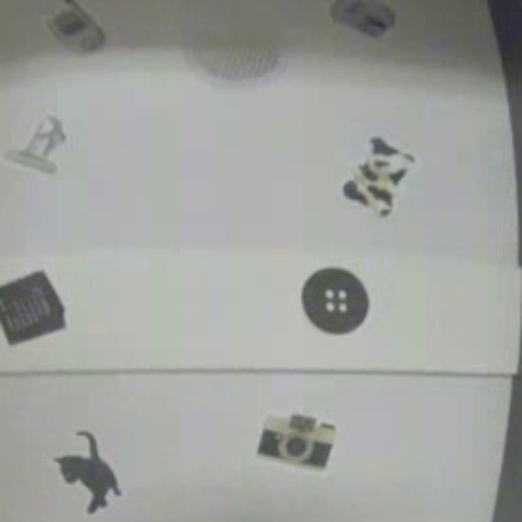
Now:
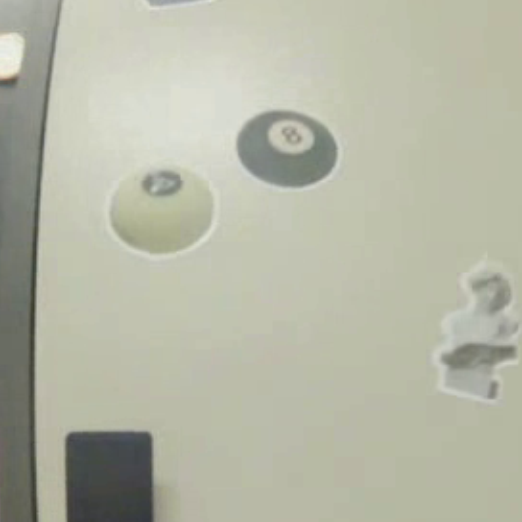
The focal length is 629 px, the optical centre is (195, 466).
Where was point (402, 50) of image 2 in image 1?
out of view
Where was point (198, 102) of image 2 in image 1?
out of view
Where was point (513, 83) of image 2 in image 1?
out of view
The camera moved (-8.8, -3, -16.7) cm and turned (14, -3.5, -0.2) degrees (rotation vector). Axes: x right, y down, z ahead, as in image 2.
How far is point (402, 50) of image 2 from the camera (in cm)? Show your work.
Match in image 1: out of view, so can't triangulate
Estimated depth ≈ 22.1 cm
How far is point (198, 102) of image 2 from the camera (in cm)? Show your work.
Match in image 1: out of view, so can't triangulate
Estimated depth ≈ 23.0 cm
